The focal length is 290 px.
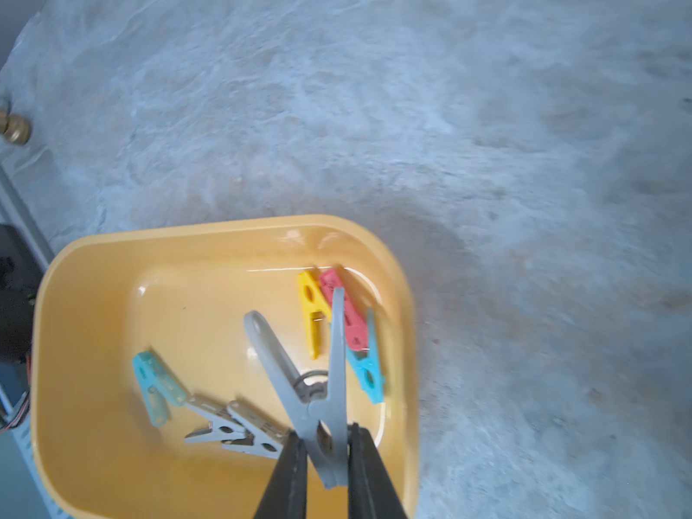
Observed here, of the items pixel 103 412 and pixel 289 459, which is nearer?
pixel 289 459

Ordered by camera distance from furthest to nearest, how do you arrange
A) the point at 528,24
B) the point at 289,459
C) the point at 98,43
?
the point at 98,43
the point at 528,24
the point at 289,459

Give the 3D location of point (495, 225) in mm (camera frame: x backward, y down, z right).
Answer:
(-194, -19, 95)

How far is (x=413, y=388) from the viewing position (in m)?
0.133

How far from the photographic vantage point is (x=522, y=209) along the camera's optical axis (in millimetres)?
192

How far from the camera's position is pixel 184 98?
0.858 feet

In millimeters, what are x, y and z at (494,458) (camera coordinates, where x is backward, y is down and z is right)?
(-179, 114, 90)

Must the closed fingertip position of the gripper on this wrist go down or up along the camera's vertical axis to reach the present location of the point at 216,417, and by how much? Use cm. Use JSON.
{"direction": "down", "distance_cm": 5.3}

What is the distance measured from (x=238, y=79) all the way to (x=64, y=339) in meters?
0.230

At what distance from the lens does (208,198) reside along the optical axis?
24.3 centimetres

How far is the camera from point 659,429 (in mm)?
163

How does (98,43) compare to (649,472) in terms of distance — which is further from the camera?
(98,43)

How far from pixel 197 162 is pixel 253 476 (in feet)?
0.775

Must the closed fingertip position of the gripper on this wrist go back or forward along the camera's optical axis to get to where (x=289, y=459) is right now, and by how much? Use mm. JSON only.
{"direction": "back", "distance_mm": 18}

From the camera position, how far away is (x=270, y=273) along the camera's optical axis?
0.216 metres

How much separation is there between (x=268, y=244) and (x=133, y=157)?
0.614 feet

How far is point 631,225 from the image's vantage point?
7.04 inches

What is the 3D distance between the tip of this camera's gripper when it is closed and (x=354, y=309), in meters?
0.104

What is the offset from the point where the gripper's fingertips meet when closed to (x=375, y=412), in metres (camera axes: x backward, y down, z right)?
(-0.098, 0.040, 0.024)

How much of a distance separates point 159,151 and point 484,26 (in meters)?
0.274

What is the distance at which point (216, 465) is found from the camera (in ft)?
0.663

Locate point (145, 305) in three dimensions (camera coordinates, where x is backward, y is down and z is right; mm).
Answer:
(-235, 36, -170)

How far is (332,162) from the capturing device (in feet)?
0.732

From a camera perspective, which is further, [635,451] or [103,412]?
[103,412]

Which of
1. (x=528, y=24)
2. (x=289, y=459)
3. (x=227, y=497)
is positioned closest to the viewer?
(x=289, y=459)

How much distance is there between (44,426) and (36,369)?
0.036 m

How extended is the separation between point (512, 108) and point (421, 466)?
0.223 meters
